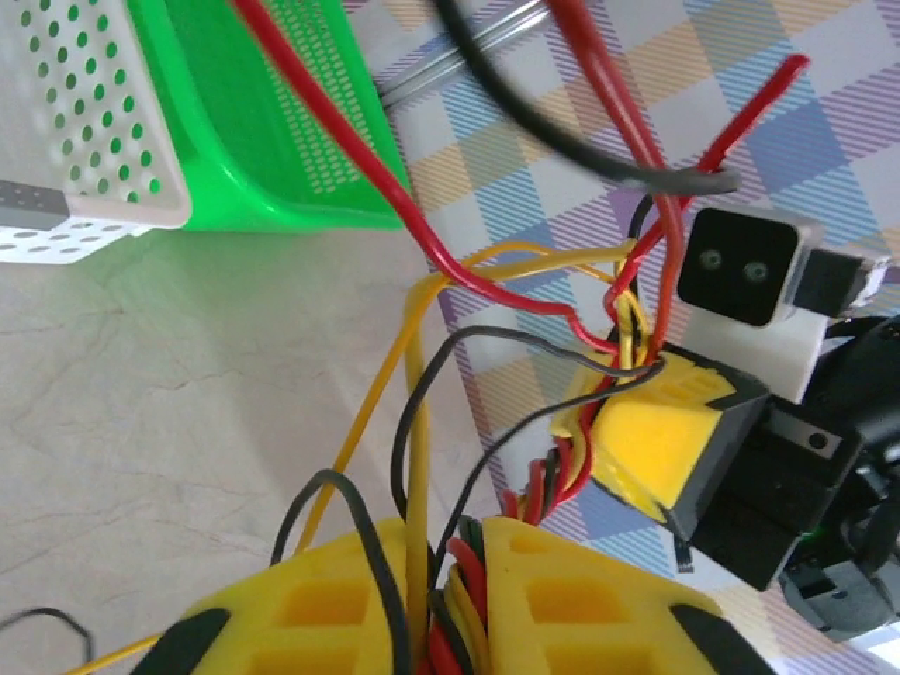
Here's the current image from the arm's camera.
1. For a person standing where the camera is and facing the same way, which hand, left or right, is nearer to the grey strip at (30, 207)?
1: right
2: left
2
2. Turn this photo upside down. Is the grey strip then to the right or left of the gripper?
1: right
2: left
1
